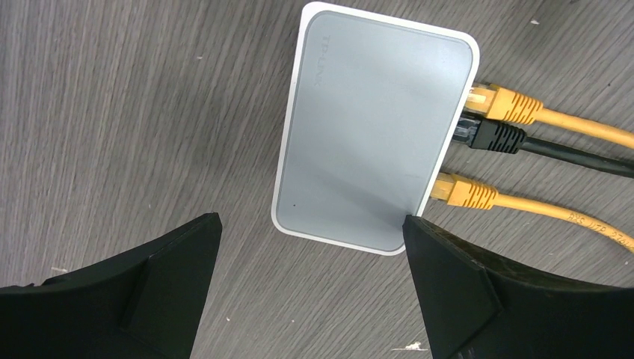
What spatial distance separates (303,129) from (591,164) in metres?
0.130

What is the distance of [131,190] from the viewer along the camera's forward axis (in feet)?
0.610

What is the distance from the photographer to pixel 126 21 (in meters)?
0.147

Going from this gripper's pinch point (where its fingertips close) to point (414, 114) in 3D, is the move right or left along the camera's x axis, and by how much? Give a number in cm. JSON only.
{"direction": "right", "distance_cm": 4.2}

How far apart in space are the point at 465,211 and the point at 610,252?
0.082 m

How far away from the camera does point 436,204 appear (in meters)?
0.171

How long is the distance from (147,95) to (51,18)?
0.053 m

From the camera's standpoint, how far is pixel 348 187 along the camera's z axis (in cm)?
14.6

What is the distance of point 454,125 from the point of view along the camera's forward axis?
131 mm

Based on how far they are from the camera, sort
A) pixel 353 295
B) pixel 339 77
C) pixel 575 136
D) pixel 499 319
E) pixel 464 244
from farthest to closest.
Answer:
1. pixel 353 295
2. pixel 575 136
3. pixel 339 77
4. pixel 464 244
5. pixel 499 319

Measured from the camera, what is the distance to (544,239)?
0.173 meters

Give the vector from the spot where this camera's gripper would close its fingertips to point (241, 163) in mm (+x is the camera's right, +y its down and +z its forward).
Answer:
(-37, -27, 22)

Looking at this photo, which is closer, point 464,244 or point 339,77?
point 464,244

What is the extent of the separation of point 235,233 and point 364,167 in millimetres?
93

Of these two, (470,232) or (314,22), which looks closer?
(314,22)

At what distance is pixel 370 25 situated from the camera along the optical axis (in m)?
0.118

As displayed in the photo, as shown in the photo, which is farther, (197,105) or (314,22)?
(197,105)

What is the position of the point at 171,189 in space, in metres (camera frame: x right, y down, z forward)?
(-0.083, 0.005, 0.183)

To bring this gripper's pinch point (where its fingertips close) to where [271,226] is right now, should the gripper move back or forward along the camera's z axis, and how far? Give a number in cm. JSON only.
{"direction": "forward", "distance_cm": 3.7}

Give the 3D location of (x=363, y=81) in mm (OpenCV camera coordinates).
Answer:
(18, -39, 127)

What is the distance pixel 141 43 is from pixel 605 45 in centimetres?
20.3

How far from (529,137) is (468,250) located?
79 mm

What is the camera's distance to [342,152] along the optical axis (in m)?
0.139

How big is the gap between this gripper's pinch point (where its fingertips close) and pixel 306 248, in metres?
0.047

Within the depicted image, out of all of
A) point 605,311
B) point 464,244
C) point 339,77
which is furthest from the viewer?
point 339,77

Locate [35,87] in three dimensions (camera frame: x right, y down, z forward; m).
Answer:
(-0.145, -0.048, 0.165)

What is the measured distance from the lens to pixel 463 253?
94mm
